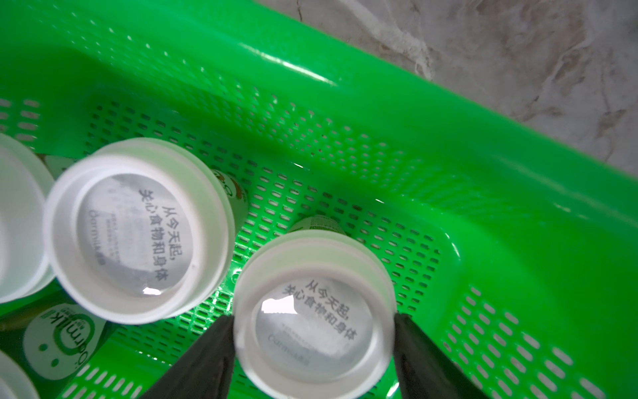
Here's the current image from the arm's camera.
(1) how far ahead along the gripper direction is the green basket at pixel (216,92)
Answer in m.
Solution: ~0.052 meters.
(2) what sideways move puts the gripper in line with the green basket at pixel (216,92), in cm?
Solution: 4.7 centimeters to the left.
